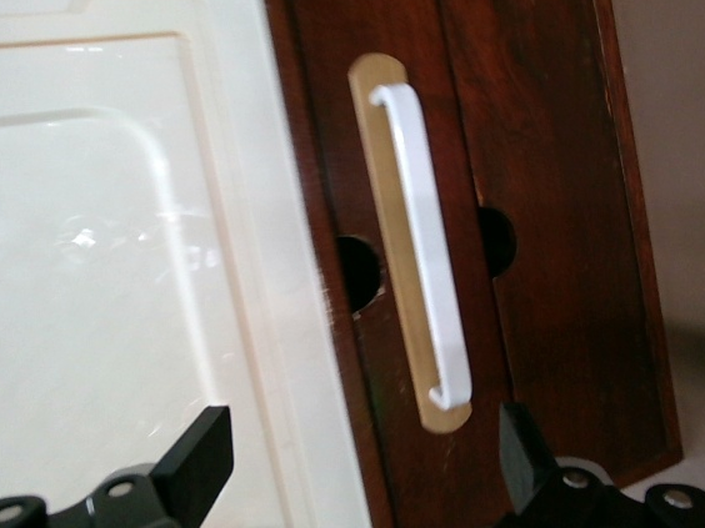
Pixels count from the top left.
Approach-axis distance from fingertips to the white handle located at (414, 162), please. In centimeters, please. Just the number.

8.0

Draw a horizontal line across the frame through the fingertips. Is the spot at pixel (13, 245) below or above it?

above

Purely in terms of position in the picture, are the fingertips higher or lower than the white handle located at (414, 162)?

lower

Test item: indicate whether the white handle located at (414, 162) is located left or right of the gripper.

right

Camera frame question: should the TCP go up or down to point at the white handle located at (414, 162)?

up

